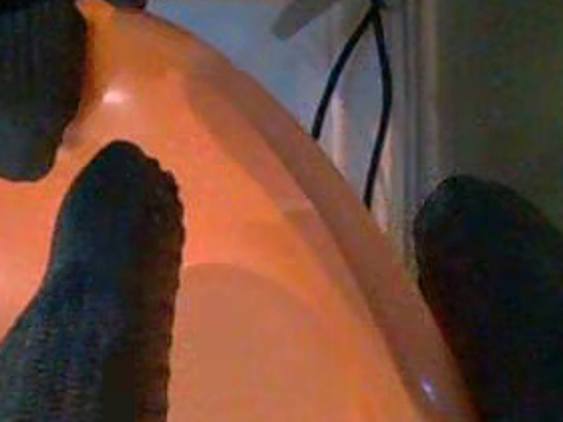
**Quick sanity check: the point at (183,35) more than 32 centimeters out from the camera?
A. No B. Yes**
A. No

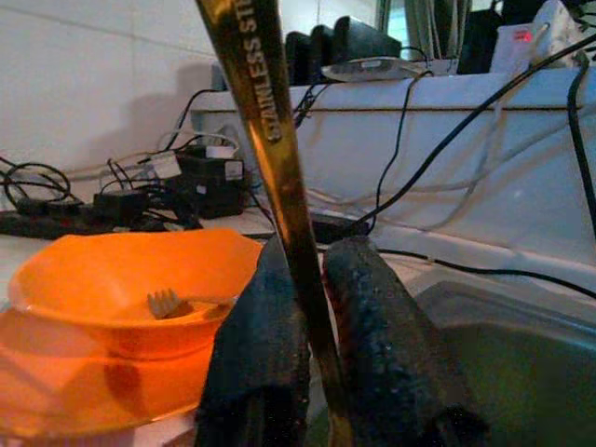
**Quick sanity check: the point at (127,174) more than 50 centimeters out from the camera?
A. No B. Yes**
B. Yes

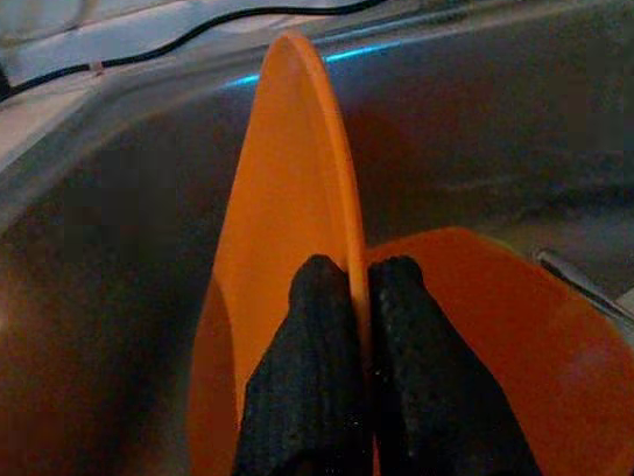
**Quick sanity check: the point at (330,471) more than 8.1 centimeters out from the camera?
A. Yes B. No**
B. No

